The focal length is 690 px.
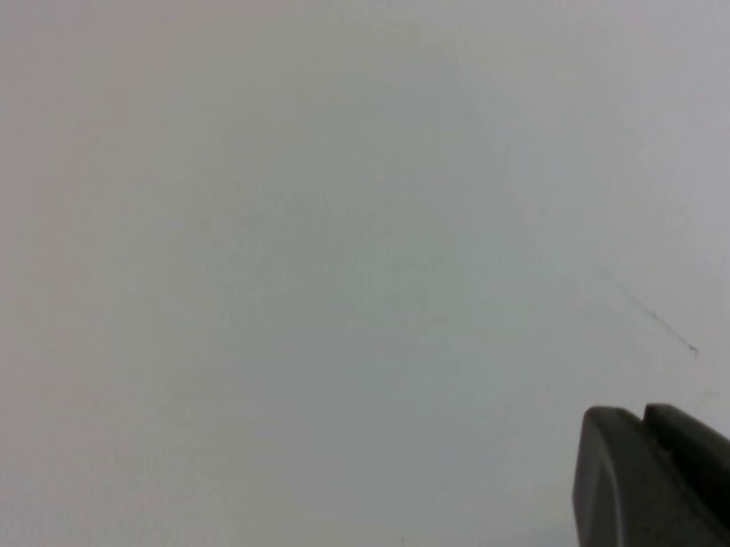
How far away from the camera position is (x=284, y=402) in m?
0.550

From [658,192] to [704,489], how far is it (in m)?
0.542

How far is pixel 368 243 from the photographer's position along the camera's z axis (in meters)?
0.546

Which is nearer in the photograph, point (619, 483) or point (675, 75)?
point (619, 483)

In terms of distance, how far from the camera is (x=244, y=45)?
0.523 meters

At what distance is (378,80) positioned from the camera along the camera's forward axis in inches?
21.18

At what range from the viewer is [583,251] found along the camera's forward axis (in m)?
0.576

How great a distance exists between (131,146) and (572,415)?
0.420 metres

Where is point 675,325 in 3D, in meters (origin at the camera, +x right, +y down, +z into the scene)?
(0.271, 0.037, 0.598)

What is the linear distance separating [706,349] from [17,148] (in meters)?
0.581

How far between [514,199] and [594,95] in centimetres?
10.5

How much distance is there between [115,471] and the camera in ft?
1.749

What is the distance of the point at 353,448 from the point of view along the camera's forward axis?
566 millimetres

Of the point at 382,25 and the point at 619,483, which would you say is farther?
the point at 382,25

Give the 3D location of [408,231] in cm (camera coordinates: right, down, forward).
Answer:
(3.9, -4.1, 55.1)

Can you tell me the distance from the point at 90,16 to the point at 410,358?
1.158ft

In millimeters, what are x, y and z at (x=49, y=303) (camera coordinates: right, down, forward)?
(-230, 16, 513)

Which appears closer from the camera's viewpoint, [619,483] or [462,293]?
[619,483]

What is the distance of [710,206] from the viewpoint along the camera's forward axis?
58.7 centimetres

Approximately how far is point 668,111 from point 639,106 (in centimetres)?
2.6

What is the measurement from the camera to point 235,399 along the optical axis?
21.41 inches
